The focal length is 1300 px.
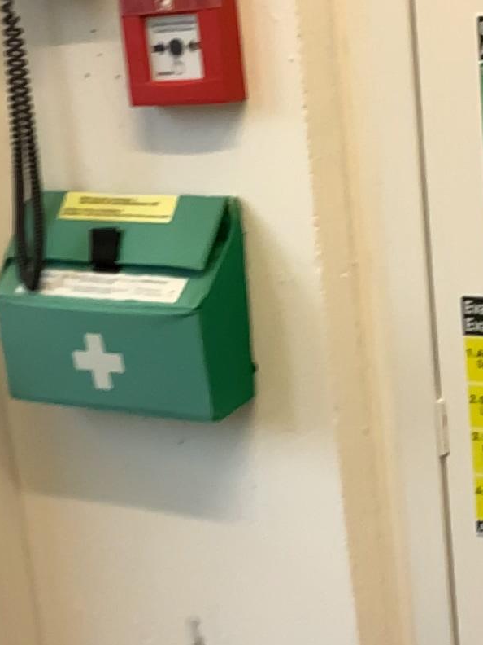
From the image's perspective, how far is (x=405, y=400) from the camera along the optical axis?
1.50 meters

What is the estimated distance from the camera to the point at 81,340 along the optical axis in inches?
59.2

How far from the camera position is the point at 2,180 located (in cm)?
164

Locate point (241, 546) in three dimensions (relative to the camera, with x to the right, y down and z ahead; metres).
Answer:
(0.00, 0.27, 1.61)

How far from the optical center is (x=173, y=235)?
1477 millimetres

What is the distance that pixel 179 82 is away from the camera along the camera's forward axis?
1437 mm

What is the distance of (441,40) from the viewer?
1342mm

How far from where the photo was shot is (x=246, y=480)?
5.13 ft

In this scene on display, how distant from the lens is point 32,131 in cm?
159

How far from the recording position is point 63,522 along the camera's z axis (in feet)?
5.72

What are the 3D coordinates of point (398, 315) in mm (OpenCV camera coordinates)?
(178, -8, 1463)

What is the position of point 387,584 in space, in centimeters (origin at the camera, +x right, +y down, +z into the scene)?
(17, 31, 157)
